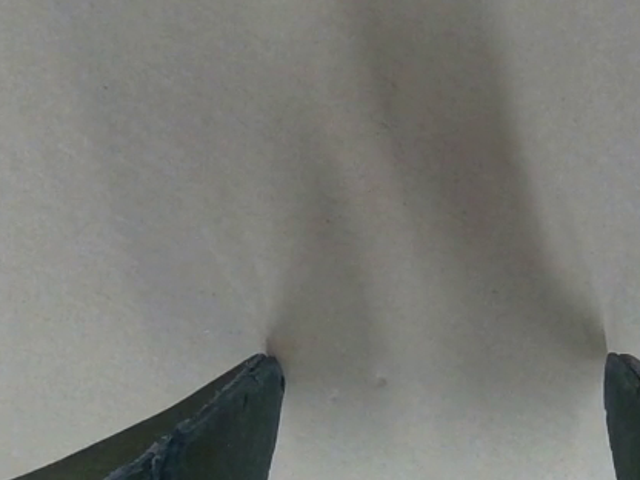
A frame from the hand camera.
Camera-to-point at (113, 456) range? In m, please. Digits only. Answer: 0.093
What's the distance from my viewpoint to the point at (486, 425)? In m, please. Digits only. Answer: 0.156
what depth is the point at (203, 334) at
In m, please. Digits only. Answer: 0.158
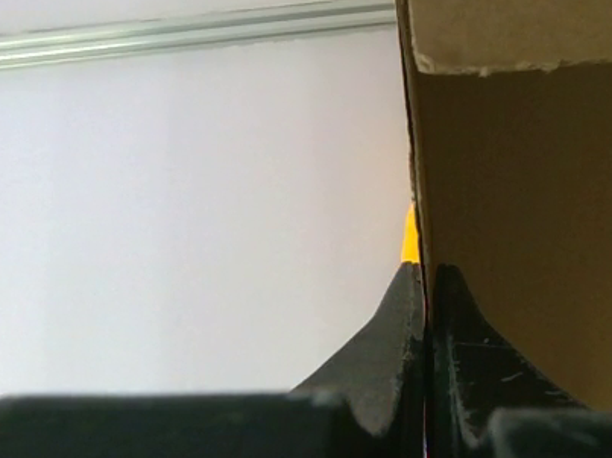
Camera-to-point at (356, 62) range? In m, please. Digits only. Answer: 0.807
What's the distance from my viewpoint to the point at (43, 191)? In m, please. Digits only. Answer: 0.818
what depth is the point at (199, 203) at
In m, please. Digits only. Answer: 0.788
